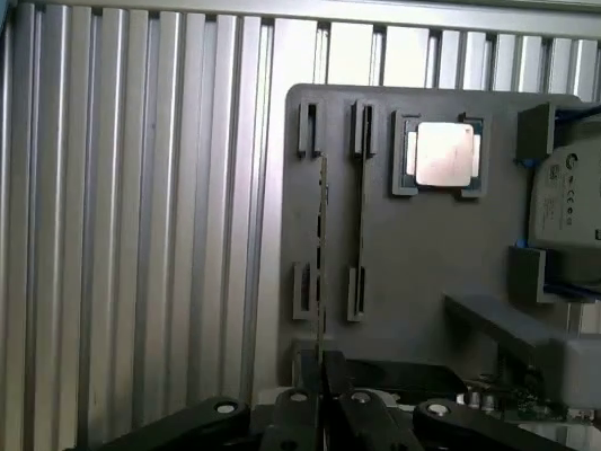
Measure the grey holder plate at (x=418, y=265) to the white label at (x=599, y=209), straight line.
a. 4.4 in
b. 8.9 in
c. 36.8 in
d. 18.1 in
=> a. 4.4 in
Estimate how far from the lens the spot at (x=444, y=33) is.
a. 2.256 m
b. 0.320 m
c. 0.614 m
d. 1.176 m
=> b. 0.320 m
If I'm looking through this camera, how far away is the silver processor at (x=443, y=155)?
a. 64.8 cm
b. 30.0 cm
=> b. 30.0 cm
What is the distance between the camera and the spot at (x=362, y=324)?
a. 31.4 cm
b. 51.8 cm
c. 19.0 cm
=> a. 31.4 cm
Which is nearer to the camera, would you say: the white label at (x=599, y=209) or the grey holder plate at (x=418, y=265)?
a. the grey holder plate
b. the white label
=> b. the white label
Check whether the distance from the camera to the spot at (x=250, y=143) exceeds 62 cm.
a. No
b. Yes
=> a. No
